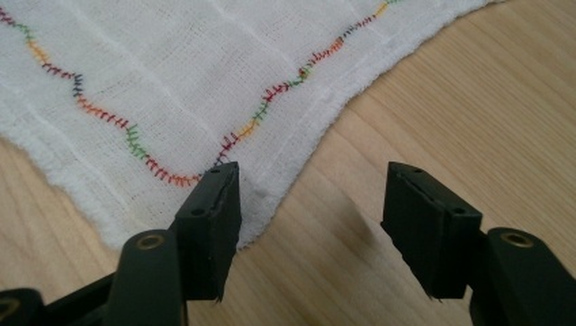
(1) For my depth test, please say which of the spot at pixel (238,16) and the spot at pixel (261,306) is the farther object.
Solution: the spot at pixel (238,16)
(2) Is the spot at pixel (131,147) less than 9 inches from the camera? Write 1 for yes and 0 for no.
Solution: 1
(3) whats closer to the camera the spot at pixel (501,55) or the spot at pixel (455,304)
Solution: the spot at pixel (455,304)
